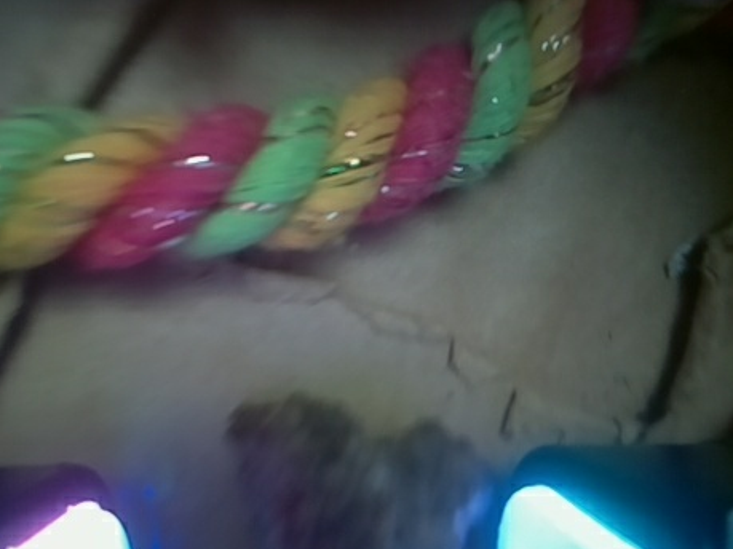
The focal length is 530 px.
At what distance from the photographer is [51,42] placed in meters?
0.067

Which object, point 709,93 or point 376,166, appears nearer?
point 376,166

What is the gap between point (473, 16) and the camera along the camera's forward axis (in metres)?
0.082

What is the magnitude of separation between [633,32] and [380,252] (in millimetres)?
45

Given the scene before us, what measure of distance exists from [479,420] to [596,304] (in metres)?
0.027

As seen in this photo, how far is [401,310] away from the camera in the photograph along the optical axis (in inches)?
3.28

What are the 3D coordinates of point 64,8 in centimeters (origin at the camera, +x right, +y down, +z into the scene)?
(-4.1, -3.7, 6.7)

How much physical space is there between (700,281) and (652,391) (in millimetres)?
20

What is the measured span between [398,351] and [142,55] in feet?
0.188

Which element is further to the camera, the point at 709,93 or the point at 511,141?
the point at 709,93

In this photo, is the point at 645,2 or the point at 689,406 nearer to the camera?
the point at 645,2

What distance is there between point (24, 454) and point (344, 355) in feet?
0.158

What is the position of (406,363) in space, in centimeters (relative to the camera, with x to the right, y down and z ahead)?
(0.6, 1.4, 8.3)

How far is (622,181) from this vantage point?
91 millimetres

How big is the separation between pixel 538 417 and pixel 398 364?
0.026 m

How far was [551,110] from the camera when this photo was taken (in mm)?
73

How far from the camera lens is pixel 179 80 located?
72 mm

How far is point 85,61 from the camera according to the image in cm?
6.7

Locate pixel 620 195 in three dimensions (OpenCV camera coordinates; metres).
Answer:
(0.041, -0.013, 0.091)

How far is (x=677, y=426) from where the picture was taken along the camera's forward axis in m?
0.093

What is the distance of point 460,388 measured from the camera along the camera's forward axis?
0.086 metres
